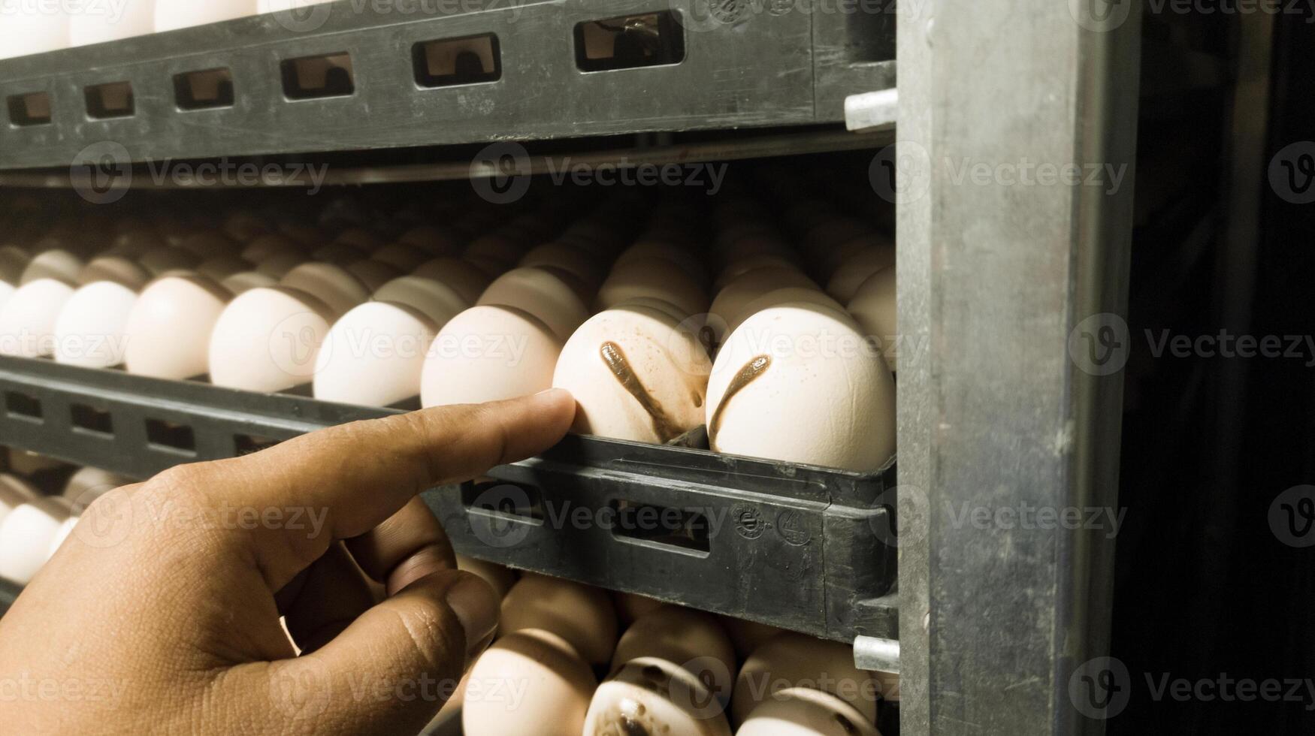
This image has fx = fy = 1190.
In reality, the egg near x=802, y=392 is 4.6 cm wide.
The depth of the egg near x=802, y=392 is 28.9 cm.
